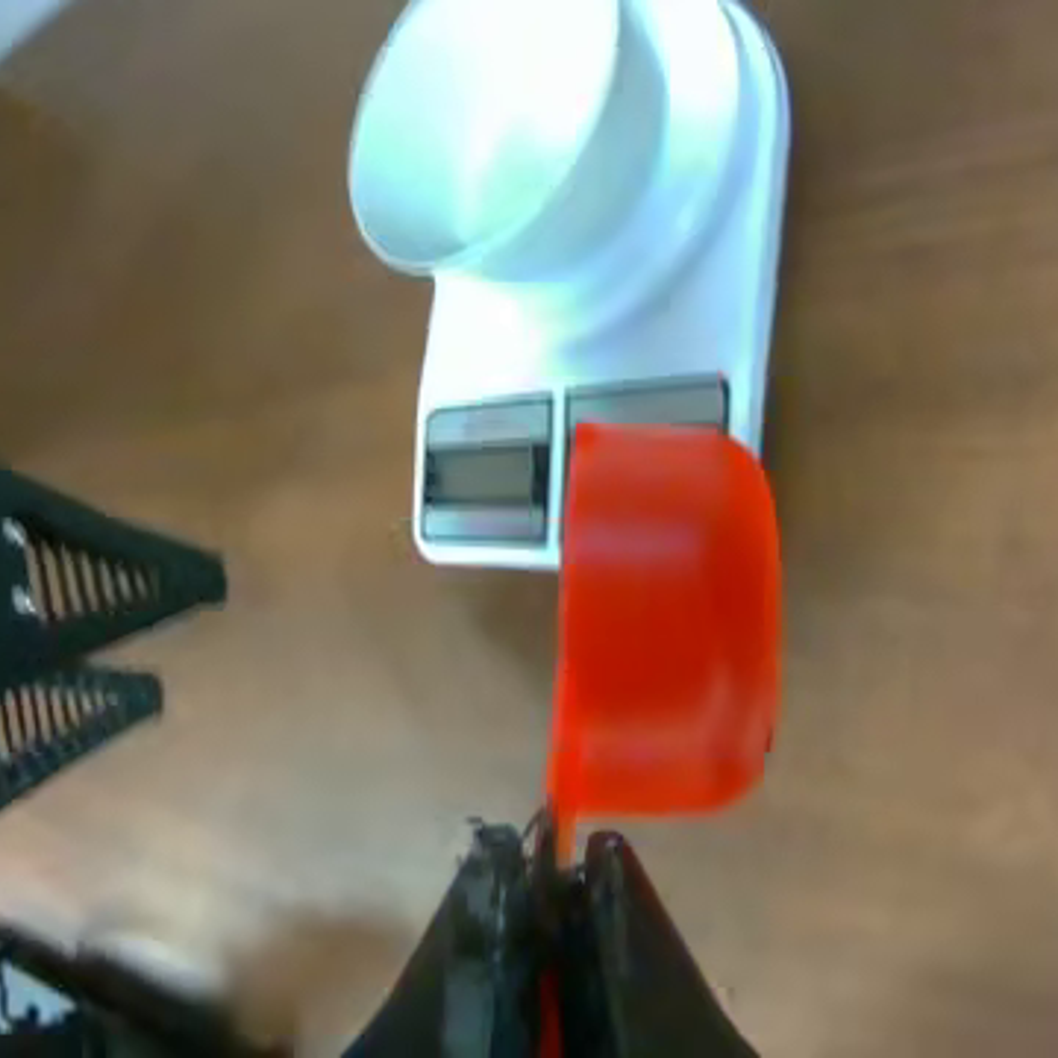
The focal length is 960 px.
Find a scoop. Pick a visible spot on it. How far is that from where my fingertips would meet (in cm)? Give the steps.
Where the fingertips would meet: at (565, 877), depth: about 9.5 cm
Scoop: at (665, 721), depth: about 9.7 cm
Forward = object depth - fingertip depth = 9.7 - 9.5 = 0.2 cm
Right of the fingertips: about 1.0 cm
Down from the fingertips: about -1.5 cm
Distance = sqrt(forward^2 + right^2 + down^2) = sqrt(0.2^2 + 1.0^2 + (-1.5)^2) = 1.8 cm
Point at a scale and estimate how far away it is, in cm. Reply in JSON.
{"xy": [624, 339], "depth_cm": 33.4}
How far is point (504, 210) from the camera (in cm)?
35.9
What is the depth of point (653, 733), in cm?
9.7
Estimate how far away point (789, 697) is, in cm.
29.7
